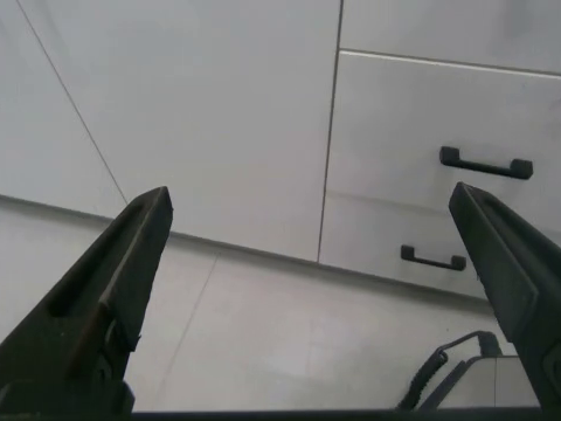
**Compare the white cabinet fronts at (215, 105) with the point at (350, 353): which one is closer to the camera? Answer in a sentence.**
In the comparison between the white cabinet fronts at (215, 105) and the point at (350, 353), the closer to the camera is the white cabinet fronts at (215, 105).

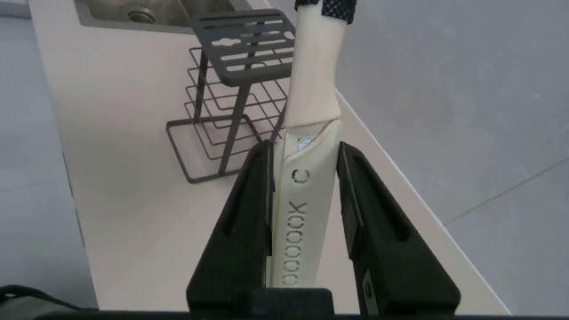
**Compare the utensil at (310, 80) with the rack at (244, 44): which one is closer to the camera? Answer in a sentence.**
In the comparison between the utensil at (310, 80) and the rack at (244, 44), the closer to the camera is the utensil.

